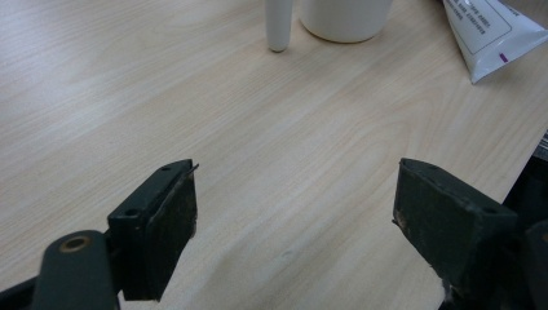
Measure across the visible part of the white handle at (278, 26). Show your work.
Physical span ≈ 1.6 cm
Opposite edges: (266, 26), (290, 26)
Span in pixels = 290 - 266 = 24 px
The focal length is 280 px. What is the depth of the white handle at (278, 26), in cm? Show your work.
Distance = focal length * physical span / span in pixels = 280 * 1.6 / 24 = 18.7 cm
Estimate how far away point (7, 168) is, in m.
0.150
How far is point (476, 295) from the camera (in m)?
0.065
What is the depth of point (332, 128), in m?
0.171
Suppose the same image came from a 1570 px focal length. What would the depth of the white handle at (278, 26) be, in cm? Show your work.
Distance = focal length * physical span / span in pixels = 1570 * 1.6 / 24 = 104.7 cm
